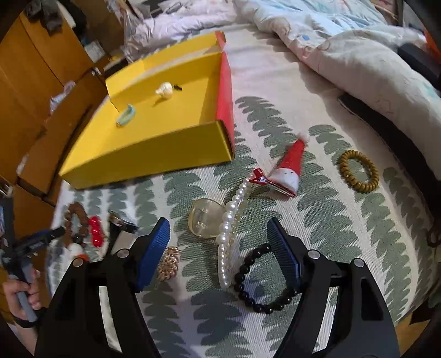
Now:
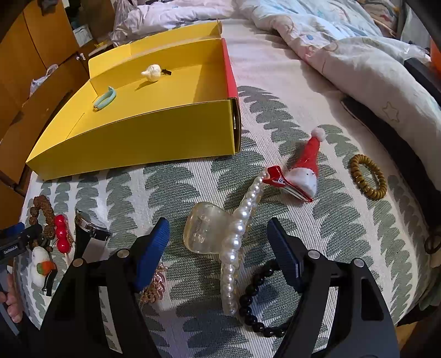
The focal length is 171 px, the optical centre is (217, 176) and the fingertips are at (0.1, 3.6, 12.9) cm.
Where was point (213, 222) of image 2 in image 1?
[211, 214]
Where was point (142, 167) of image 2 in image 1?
[161, 174]
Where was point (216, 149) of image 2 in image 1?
[215, 158]
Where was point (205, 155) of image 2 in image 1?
[209, 162]
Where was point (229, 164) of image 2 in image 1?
[227, 168]
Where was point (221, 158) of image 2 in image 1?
[222, 164]
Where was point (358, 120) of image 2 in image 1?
[355, 115]
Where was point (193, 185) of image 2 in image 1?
[200, 186]
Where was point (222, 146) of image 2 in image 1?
[220, 155]
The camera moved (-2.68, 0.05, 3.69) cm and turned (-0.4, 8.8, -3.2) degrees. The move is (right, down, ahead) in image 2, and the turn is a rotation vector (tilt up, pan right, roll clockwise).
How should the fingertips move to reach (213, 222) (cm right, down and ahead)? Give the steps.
In image 1: (211, 214)
Lens distortion: small
With the camera's turn undone = (211, 214) rotated by (0.4, -8.8, 3.2) degrees = (182, 212)
Parallax in x = 182 - 213 = -31 px
Pixels from centre = 182 - 217 = -35 px
Depth = (focal length × move right - pixels from centre × move ahead) / parallax = (171 × (-2.68) - (-35) × 3.69) / (-31) = (-458.28 - (-129.15)) / (-31) = -329.13 / (-31) = 10.6 cm
Right of the camera = (x - centre x) × depth / focal length = (213 - 217) × 10.6 / 171 = -0.2 cm
Down from the camera = (y - centre y) × depth / focal length = (222 - 176) × 10.6 / 171 = 2.9 cm
Offset = (right, down, depth) - fingertips = (-0.2, 2.9, 10.6) - (0.1, 3.6, 12.9) = (-0.3, -0.7, -2.3) cm
Between the fingers? maybe
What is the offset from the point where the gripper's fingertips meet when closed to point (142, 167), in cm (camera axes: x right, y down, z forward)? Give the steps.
In image 1: (161, 174)
Lens distortion: too large to triangulate
Estimated depth ≈ 15.9 cm
Right of the camera ≈ -7.5 cm
Down from the camera ≈ -1.0 cm
Offset = (right, down, depth) - fingertips = (-7.5, -1.0, 15.9) - (0.1, 3.6, 12.9) = (-7.6, -4.6, 3.0) cm
Between the fingers? no
